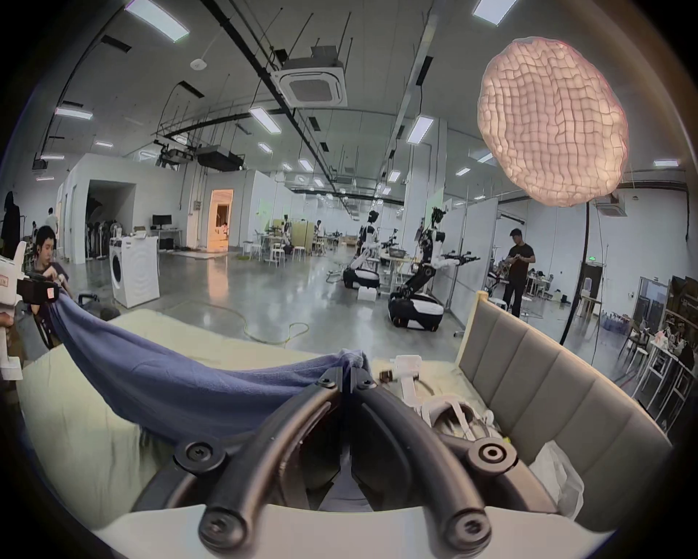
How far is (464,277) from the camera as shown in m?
2.701

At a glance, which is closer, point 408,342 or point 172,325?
point 172,325

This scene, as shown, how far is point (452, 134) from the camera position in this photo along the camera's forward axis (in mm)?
4679

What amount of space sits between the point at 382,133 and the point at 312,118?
2228mm

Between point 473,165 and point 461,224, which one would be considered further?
point 473,165

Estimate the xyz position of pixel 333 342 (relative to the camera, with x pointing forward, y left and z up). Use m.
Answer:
(1.916, 0.152, -0.598)

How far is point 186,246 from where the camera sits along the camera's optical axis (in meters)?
5.445

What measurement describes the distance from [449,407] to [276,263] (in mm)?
5273

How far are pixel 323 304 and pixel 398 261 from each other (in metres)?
1.701

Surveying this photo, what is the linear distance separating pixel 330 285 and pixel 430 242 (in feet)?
7.437

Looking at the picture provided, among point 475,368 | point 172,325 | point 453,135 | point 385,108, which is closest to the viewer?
point 475,368

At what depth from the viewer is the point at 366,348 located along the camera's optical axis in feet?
6.150

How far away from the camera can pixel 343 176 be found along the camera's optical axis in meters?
7.208

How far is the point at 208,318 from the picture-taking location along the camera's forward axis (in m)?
1.904

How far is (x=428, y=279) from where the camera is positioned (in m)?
2.416

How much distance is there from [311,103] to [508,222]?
7.910m

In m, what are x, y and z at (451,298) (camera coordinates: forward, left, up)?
(3.114, -1.669, -0.303)

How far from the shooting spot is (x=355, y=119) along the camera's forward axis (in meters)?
4.983

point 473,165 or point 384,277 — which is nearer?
point 384,277

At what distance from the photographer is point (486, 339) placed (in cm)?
70.3

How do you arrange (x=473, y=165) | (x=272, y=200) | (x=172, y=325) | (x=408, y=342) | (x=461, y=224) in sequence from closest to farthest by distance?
(x=172, y=325) → (x=408, y=342) → (x=461, y=224) → (x=473, y=165) → (x=272, y=200)

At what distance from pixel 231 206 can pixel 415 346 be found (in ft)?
22.732

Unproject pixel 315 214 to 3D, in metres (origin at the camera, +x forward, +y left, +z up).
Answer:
(6.973, 1.197, 2.303)
